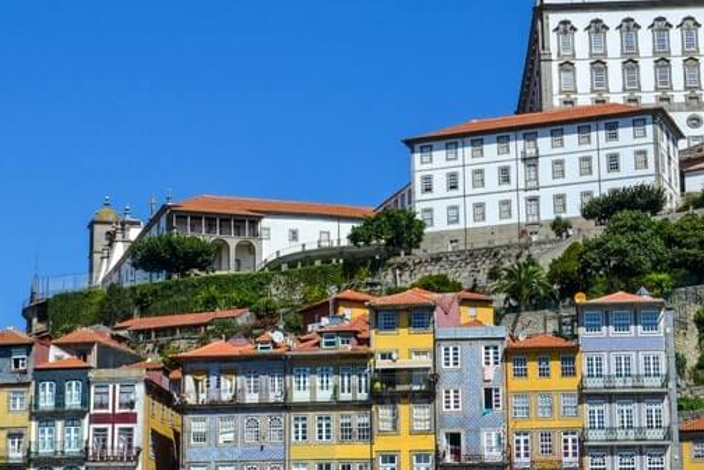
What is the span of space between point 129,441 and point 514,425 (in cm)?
1563

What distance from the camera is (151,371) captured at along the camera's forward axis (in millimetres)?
75828

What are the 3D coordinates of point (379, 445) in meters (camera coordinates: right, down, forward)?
(1.08, 8.36, 70.08)

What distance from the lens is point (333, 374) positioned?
235 feet

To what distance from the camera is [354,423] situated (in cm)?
7080

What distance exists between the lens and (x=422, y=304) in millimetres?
72658

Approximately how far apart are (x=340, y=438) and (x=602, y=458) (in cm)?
1040

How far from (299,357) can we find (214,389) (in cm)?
379

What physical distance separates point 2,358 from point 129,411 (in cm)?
657

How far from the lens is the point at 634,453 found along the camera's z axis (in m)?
69.9

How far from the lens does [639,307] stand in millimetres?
72401

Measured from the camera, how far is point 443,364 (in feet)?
234

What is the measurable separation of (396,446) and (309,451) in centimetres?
354

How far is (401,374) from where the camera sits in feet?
233

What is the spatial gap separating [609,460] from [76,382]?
21973 millimetres

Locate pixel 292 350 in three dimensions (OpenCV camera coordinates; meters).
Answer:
(-2.46, 4.78, 73.04)

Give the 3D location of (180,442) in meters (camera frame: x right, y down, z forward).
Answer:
(-7.20, 8.73, 73.85)

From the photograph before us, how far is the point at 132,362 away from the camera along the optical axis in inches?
3131
